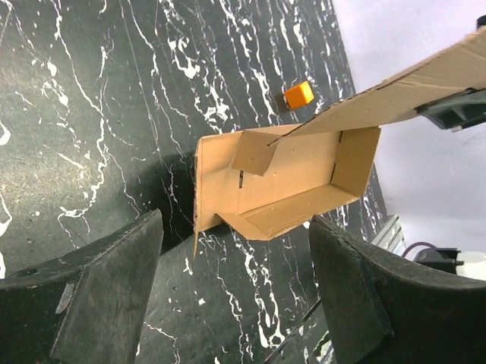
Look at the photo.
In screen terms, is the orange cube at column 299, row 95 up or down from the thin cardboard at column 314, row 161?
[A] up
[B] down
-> A
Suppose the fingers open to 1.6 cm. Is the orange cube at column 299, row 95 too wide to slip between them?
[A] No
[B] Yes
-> B
